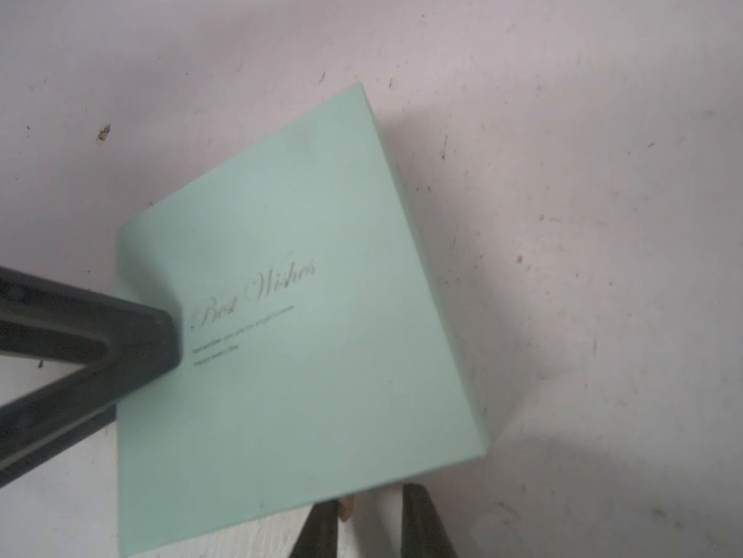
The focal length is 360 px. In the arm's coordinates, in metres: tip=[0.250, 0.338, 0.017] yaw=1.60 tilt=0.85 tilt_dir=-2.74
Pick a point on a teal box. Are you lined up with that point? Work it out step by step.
Teal box: pixel (313, 402)
Where the gripper would land if lowered straight down: (363, 489)
Gap right in the image ≈ -0.001 m
Gap up in the image ≈ 0.022 m
Image right, in the arm's axes = (cos(yaw), sin(yaw)) = (cos(1.60), sin(1.60)) = (-0.029, 1.000)
Image up, in the arm's axes = (-sin(yaw), cos(yaw)) = (-1.000, -0.029)
Move = gap right × image right + gap up × image up = -0.001 × (-0.029, 1.000) + 0.022 × (-1.000, -0.029) = (-0.022, -0.002) m
Goal = tip + move = (0.250, 0.338) + (-0.022, -0.002) = (0.228, 0.336) m
Distance to move = √((-0.022)² + (-0.002)²) = 0.022 m
Lined up (within 0.02 m)? 0.022 ≥ 0.02, so no
